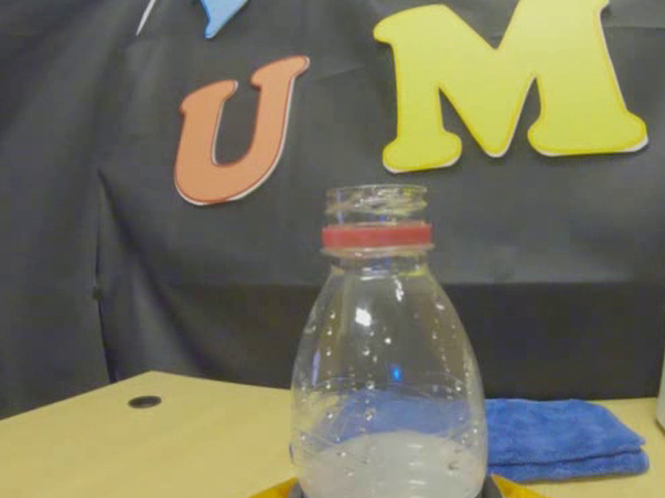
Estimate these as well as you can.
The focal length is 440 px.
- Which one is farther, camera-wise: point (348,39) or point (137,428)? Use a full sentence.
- Ranking point (348,39) and point (137,428) by depth, the farther comes out as point (348,39).
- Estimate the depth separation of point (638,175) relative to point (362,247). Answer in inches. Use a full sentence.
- Behind point (362,247), at a greater camera distance, sits point (638,175), by 11.4 inches.
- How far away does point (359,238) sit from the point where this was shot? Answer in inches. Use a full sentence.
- The depth of point (359,238) is 4.1 inches.
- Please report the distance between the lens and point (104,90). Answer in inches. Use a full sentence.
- The distance between the camera and point (104,90) comes out to 43.0 inches.
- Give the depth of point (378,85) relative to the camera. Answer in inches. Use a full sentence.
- The range from the camera to point (378,85) is 24.4 inches.
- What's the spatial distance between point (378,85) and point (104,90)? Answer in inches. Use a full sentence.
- In the real scene, point (378,85) and point (104,90) are separated by 37.1 inches, point to point.
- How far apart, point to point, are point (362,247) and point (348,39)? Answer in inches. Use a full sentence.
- Point (362,247) and point (348,39) sit about 27.8 inches from each other.
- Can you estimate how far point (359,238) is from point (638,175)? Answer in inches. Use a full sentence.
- The distance separating point (638,175) and point (359,238) is roughly 18.0 inches.
